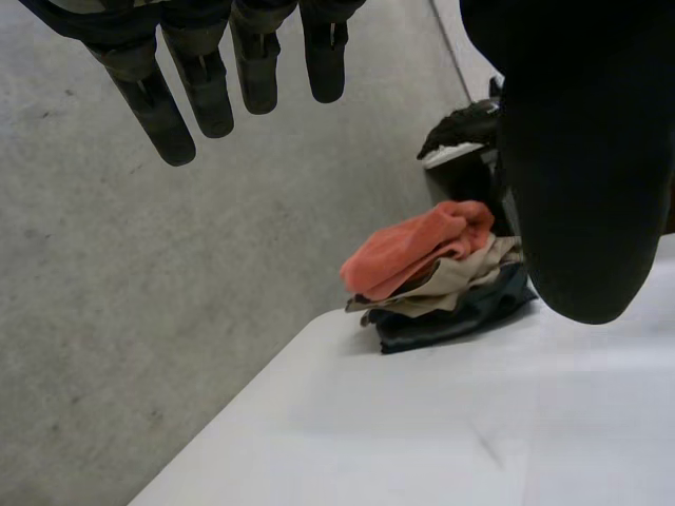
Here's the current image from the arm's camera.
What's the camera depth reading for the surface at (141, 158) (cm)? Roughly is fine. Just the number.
74

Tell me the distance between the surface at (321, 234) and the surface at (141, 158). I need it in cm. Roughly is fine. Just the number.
48

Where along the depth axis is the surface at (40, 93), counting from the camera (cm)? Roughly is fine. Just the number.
64

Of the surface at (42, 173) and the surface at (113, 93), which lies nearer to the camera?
surface at (42, 173)

